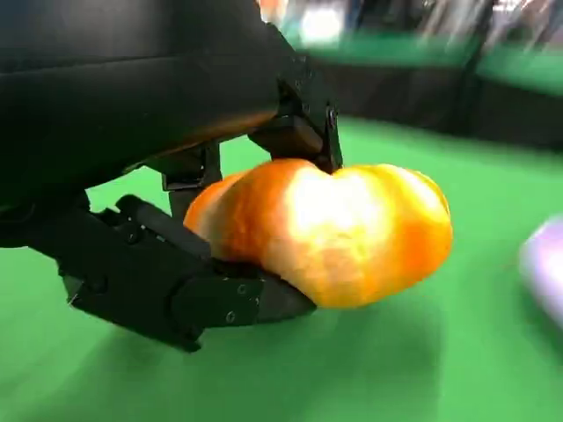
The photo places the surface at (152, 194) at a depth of 28.8 cm.
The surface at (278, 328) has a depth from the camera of 16.5 cm.
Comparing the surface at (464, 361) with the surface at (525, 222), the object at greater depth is the surface at (525, 222).
